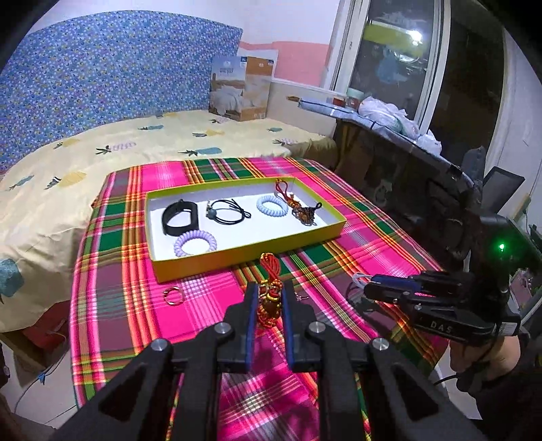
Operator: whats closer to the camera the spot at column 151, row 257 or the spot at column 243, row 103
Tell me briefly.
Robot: The spot at column 151, row 257 is nearer the lens.
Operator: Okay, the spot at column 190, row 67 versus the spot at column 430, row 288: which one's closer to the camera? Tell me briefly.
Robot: The nearer one is the spot at column 430, row 288.
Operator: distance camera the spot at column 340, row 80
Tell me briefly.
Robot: Its depth is about 1188 mm.
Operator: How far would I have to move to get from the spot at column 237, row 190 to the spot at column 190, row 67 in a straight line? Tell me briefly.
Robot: It's about 1469 mm.
